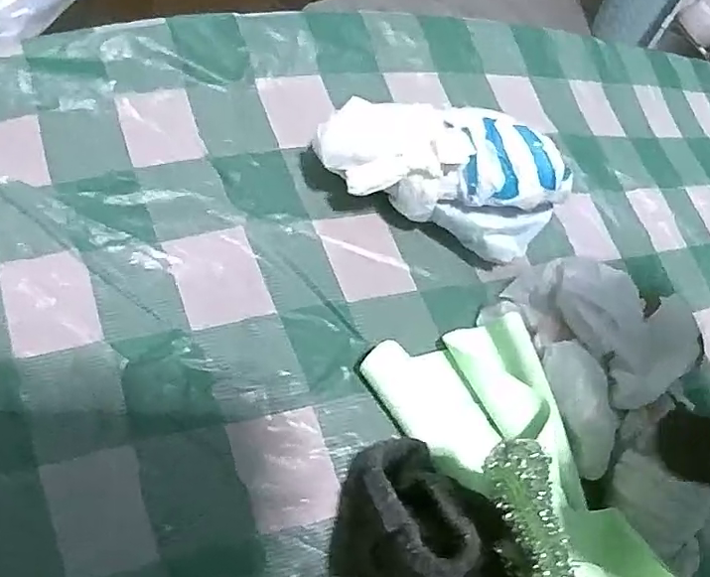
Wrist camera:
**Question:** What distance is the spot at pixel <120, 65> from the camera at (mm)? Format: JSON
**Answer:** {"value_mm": 222}

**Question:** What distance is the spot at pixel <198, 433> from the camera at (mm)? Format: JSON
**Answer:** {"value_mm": 169}

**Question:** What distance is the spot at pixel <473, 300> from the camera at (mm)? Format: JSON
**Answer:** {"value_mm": 233}

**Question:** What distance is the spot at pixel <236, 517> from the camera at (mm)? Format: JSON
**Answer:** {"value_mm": 160}

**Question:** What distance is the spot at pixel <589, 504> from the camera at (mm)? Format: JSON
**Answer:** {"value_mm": 190}

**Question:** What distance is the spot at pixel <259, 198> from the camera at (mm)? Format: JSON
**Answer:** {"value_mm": 220}

